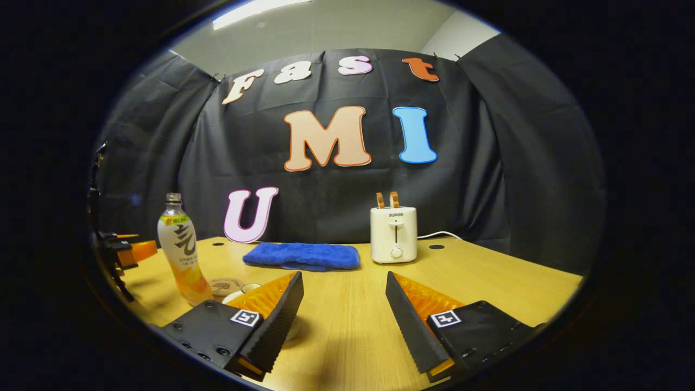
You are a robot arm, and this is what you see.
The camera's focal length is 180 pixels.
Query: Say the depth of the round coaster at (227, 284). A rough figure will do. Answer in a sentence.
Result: From the lens, the round coaster at (227, 284) is about 28 cm away.
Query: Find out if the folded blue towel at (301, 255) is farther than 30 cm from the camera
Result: Yep
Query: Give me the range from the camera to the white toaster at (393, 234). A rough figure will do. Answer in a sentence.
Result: Measured from the camera, the white toaster at (393, 234) is 46 cm away.
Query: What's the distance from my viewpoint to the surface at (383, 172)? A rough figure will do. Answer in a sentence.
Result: From the look of it, the surface at (383, 172) is 73 cm from the camera.
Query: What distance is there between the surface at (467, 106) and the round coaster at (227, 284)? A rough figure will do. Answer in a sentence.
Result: Measured in 3D, the distance from the surface at (467, 106) to the round coaster at (227, 284) is 125 cm.
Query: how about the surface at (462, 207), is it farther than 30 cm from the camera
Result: Yep
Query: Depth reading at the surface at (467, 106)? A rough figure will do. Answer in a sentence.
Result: The scene depth at the surface at (467, 106) is 63 cm.
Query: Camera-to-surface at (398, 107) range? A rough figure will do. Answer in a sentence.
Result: The surface at (398, 107) sits 69 cm from the camera.
